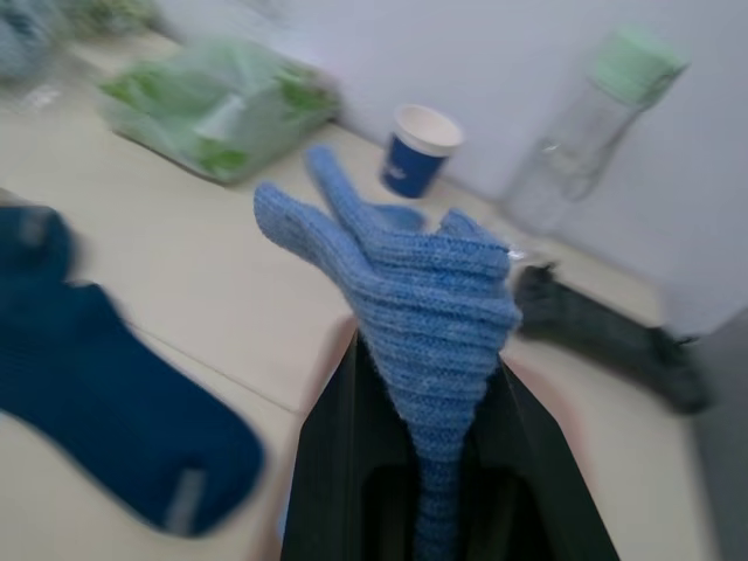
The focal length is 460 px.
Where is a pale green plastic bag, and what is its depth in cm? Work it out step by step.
Pixel: (224, 105)
Endpoints: (131, 67), (299, 140)
Span in pixels = sqrt((299 - 131)^2 + (140 - 67)^2) = 183 px
Actual span ≈ 17.6 cm
Depth = focal length * actual span / span in pixels = 460 * 17.6 / 183 = 44.2 cm
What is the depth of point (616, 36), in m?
0.394
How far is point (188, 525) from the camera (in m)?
0.252
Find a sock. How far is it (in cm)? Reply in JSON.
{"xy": [178, 456], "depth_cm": 26.8}
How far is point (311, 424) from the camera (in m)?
0.065
